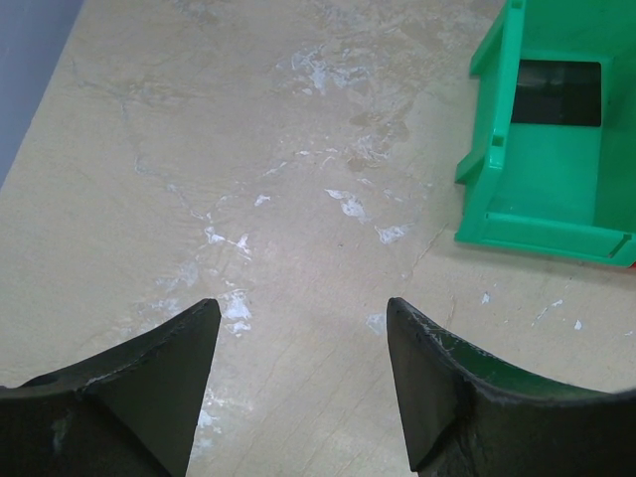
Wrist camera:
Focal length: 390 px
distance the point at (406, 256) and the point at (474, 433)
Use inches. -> approx. 9.5 in
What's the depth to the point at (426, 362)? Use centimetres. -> approx. 9.4 cm
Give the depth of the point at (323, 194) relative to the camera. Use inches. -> approx. 12.3 in
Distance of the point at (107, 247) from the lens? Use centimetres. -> approx. 31.7 cm
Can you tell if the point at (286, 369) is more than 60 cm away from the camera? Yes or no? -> no
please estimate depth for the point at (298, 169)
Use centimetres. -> approx. 31.5 cm
